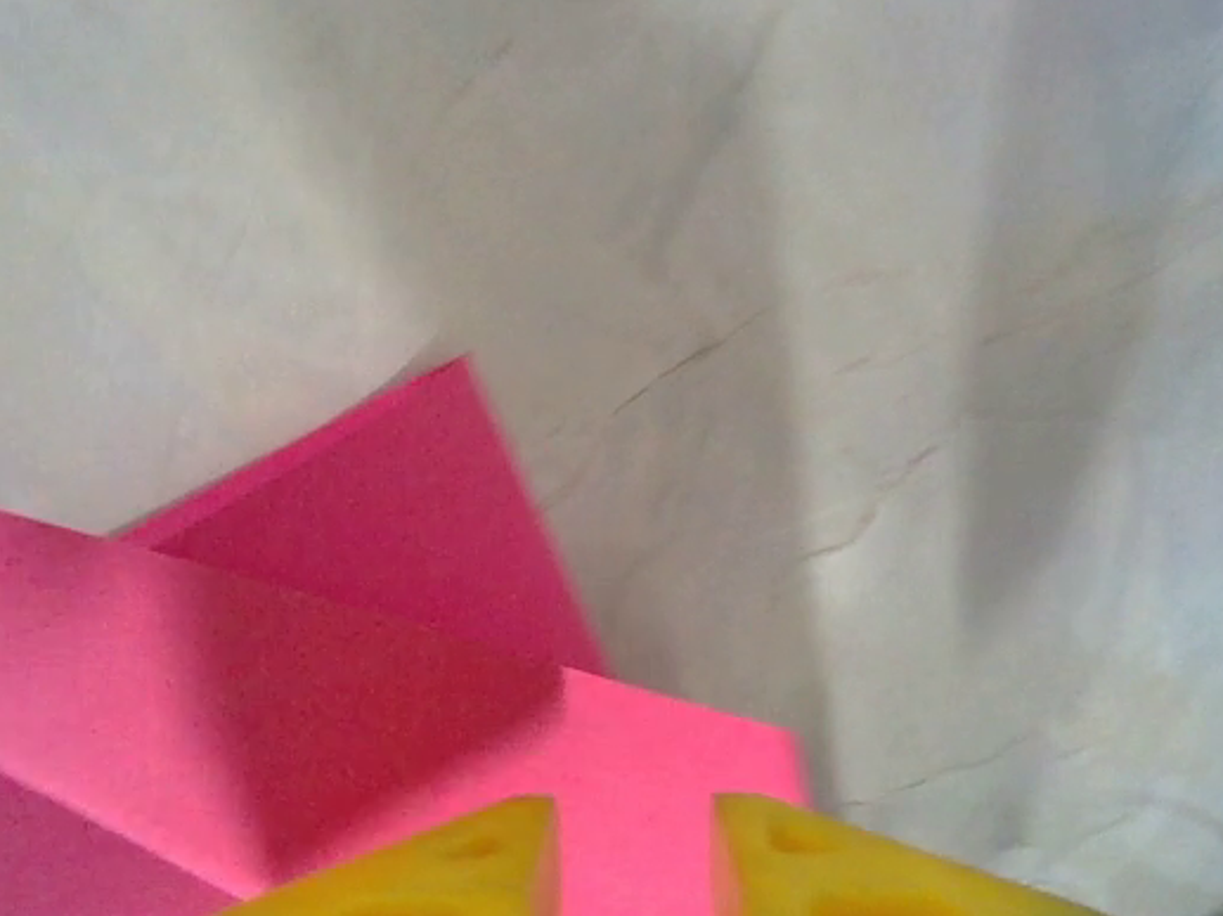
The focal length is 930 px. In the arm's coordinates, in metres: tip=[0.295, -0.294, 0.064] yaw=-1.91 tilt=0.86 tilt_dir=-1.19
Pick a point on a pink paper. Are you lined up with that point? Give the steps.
Pink paper: pixel (221, 715)
Where the gripper would land if lowered vertically: (462, 787)
Offset right in the image ≈ -0.028 m
Offset up in the image ≈ 0.011 m
Image right, in the arm's axes = (cos(yaw), sin(yaw)) = (cos(-1.91), sin(-1.91)) = (-0.333, -0.943)
Image up, in the arm's axes = (-sin(yaw), cos(yaw)) = (0.943, -0.333)
Move = offset right × image right + offset up × image up = -0.028 × (-0.333, -0.943) + 0.011 × (0.943, -0.333) = (0.020, 0.023) m
Target = tip + move = (0.295, -0.294) + (0.020, 0.023) = (0.315, -0.271) m
Distance to move = √(0.020² + 0.023²) = 0.030 m
Lined up (within 0.02 m)? 0.030 ≥ 0.02, so no
